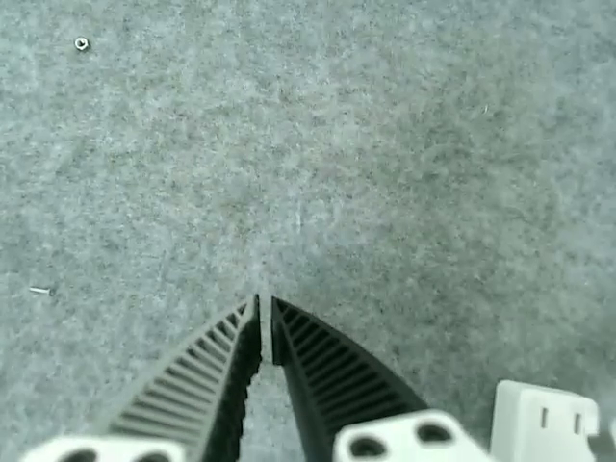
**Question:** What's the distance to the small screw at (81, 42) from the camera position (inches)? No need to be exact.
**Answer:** 7 inches or so.

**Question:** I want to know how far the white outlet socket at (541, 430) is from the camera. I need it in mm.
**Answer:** Maybe 150 millimeters.

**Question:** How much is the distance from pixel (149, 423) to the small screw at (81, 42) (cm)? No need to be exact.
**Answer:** They're about 15 centimeters apart.

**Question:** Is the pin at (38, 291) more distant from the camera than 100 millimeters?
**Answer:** yes

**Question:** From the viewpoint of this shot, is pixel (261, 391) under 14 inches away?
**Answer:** yes

